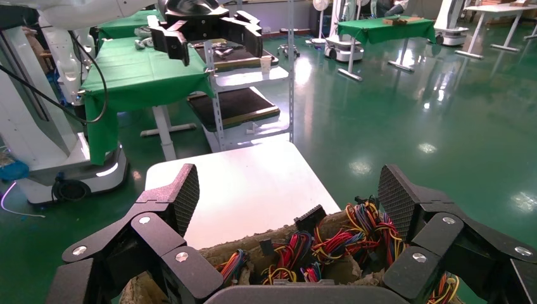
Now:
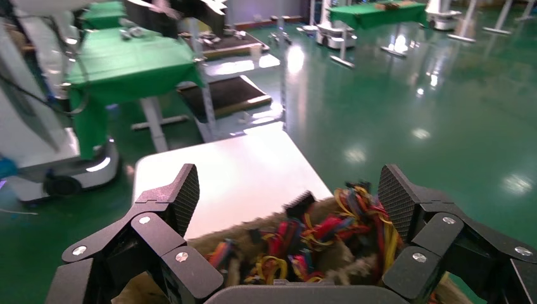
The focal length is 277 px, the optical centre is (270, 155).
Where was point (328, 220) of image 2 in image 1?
[339, 234]
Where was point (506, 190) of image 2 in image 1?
[514, 208]
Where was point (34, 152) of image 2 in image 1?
[46, 155]
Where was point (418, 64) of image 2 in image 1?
[425, 79]
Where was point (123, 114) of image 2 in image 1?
[133, 121]
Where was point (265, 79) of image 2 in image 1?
[274, 90]
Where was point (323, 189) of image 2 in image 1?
[331, 203]
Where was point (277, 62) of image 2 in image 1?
[285, 74]
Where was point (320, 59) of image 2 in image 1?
[328, 71]
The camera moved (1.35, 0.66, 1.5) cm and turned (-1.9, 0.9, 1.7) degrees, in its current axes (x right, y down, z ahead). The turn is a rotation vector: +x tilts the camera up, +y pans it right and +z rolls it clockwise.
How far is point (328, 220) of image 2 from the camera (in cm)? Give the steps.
In image 1: (339, 234)
Lens distortion: small
Without the rotation = (339, 234) rotated by (1.9, -0.9, -1.7) degrees = (336, 222)
Disparity in x = 336 - 328 = 8 px, too small to triangulate
Depth ~ 38.2 cm
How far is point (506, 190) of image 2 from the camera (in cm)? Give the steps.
In image 1: (514, 208)
Lens distortion: small
Without the rotation = (514, 208) rotated by (1.9, -0.9, -1.7) degrees = (506, 191)
Disparity in y = 191 - 190 = 1 px, too small to triangulate
Depth ~ 164.7 cm
